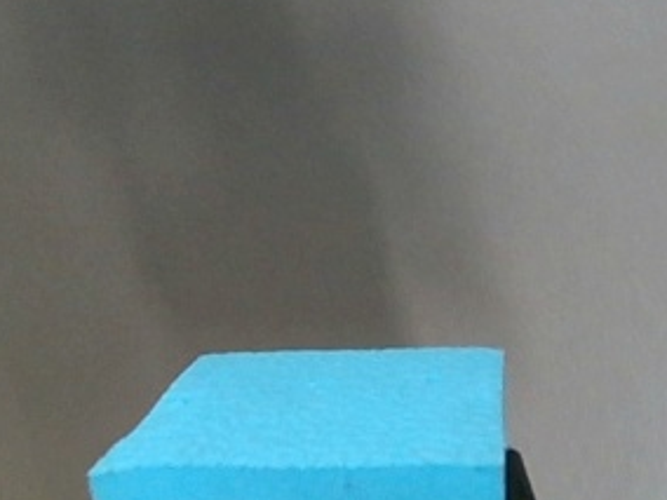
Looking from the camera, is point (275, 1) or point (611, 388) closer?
point (611, 388)

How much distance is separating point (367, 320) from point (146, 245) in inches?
2.99

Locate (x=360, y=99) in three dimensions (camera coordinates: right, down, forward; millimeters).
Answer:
(9, -48, 287)

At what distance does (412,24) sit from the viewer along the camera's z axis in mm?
285

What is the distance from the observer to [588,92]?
0.896 feet

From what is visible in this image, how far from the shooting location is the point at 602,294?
0.269m

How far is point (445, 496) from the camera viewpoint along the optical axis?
0.377ft

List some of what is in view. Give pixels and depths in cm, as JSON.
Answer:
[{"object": "teal-blue block", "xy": [306, 477], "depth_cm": 11.7}]

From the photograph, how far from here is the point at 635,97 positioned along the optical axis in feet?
0.886

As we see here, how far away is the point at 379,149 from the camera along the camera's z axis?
0.285 m

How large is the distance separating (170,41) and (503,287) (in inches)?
5.34

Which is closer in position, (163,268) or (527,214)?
(527,214)

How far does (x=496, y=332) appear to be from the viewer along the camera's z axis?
275 mm

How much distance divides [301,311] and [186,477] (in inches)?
6.63

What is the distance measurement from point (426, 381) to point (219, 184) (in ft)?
0.529

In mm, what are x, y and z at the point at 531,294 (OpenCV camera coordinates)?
(60, 13, 273)

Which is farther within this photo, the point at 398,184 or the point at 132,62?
the point at 132,62

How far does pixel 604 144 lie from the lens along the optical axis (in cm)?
27.1
